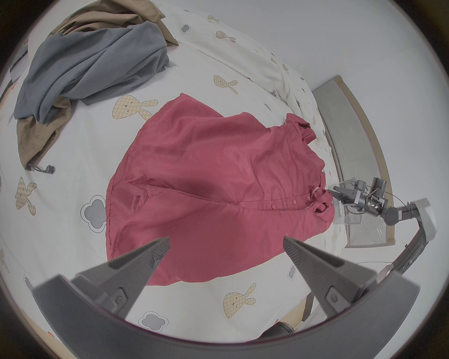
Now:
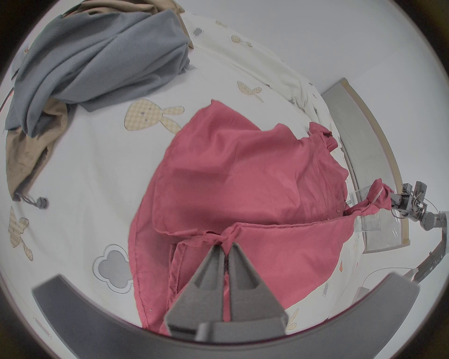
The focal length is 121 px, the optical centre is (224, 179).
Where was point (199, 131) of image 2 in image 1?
[164, 118]
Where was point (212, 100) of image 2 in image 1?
[181, 93]
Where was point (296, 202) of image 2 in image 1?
[249, 180]
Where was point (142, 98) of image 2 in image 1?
[126, 94]
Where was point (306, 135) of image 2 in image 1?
[279, 125]
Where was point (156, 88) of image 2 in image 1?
[138, 85]
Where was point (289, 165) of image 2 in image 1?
[247, 148]
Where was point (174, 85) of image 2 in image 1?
[153, 82]
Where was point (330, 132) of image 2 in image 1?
[307, 124]
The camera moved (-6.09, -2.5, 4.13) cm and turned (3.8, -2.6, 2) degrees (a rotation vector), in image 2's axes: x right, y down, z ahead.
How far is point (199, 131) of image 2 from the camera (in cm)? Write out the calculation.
Same point in image 1: (164, 118)
Lens distortion: too large to triangulate
Depth by eye ≈ 13.7 cm
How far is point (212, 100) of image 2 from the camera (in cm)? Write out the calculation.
Same point in image 1: (181, 93)
Lens distortion: too large to triangulate
Depth by eye ≈ 16.9 cm
